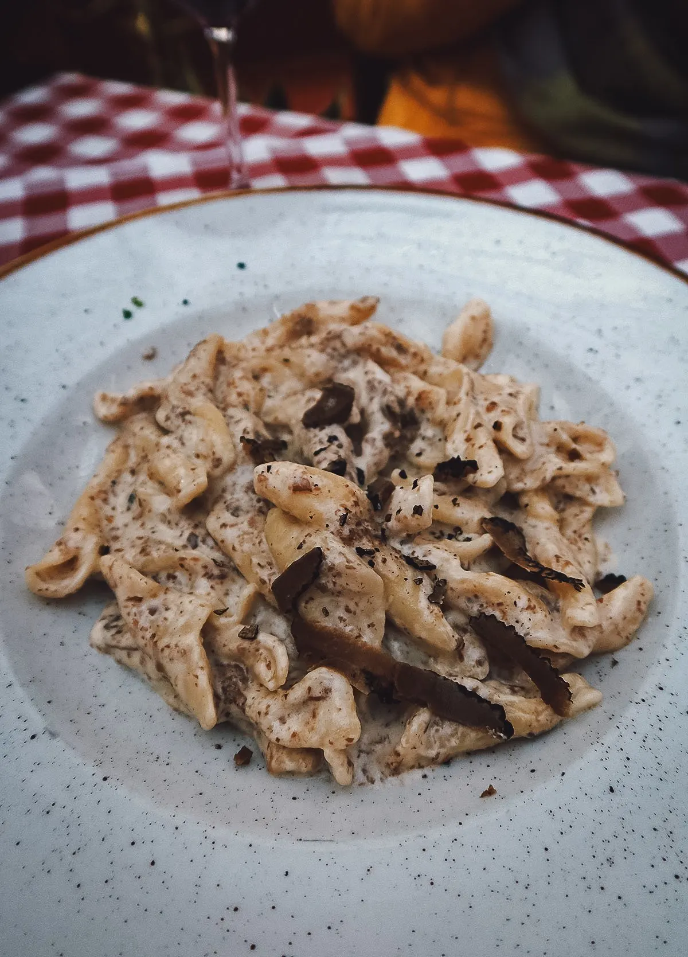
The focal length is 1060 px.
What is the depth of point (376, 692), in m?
0.288
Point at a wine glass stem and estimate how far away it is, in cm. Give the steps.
Position in the image: (228, 100)
Edge pixels: (218, 27), (239, 187)
Size in pixels = sqrt((239 - 218)**2 + (187 - 27)**2) = 161 px
True size ~ 6.6 cm
Depth = focal length * true size / size in pixels = 1060 * 6.6 / 161 = 43.5 cm
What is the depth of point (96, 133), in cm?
51.8
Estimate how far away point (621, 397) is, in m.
0.359
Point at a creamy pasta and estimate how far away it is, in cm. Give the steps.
Position in the image: (351, 546)
Edge pixels: (78, 497), (648, 598)
Size in pixels = sqrt((648 - 78)**2 + (598 - 497)**2) = 579 px
True size ~ 16.6 cm
Depth = focal length * true size / size in pixels = 1060 * 16.6 / 579 = 30.4 cm
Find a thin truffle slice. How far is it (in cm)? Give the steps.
Position in the image: (399, 679)
Edge pixels: (292, 629), (512, 730)
Size in pixels = sqrt((512 - 292)**2 + (730 - 629)**2) = 242 px
True size ~ 6.3 cm
Depth = focal length * true size / size in pixels = 1060 * 6.3 / 242 = 27.6 cm
